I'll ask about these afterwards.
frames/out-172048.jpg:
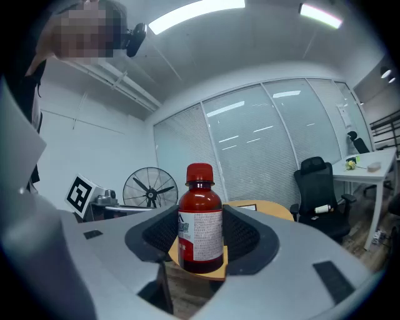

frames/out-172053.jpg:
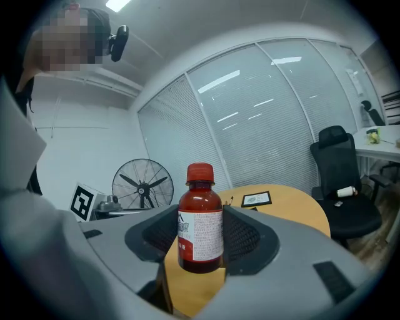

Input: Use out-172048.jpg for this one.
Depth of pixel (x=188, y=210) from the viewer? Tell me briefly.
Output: I'd estimate 9.5 cm.
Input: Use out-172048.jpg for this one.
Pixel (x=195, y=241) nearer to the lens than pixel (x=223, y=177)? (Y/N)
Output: Y
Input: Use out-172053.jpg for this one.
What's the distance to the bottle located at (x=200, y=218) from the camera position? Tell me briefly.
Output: I'd estimate 8.6 cm.
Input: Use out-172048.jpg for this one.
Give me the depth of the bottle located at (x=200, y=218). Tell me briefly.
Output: Roughly 8.9 cm.
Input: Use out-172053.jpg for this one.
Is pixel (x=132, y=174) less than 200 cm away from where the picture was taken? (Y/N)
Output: Y
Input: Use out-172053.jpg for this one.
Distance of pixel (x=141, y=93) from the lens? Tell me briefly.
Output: Roughly 134.5 cm from the viewpoint.
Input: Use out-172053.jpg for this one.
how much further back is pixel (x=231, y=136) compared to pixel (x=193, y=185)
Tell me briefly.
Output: 87.9 cm behind.
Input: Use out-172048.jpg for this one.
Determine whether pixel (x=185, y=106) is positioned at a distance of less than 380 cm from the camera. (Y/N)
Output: Y
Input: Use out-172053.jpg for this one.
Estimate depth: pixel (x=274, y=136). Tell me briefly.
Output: The depth is 82.2 cm.
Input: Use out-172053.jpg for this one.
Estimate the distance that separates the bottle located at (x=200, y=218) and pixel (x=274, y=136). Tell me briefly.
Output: Best guess: 110.4 cm.
